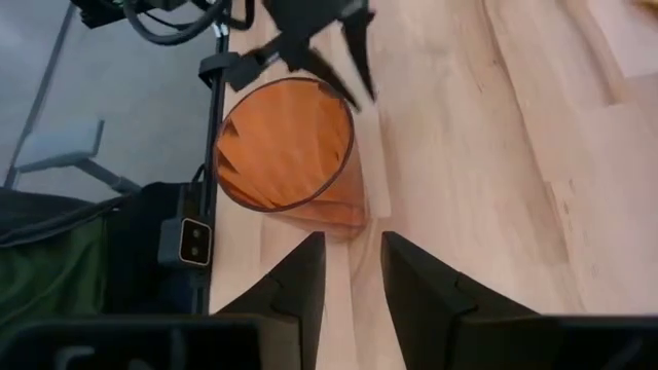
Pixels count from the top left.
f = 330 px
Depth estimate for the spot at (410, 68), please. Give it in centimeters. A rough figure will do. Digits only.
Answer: 38
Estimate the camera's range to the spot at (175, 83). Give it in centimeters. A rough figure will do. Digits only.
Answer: 165
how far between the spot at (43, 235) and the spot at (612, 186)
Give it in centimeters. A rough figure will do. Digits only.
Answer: 95
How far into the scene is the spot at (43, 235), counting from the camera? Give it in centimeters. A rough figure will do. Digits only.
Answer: 70
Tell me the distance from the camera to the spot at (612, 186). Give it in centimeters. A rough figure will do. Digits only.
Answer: 28
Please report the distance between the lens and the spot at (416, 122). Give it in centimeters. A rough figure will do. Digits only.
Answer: 35
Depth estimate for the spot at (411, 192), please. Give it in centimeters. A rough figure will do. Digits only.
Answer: 32
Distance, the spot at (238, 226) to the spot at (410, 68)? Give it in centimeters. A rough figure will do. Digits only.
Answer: 26
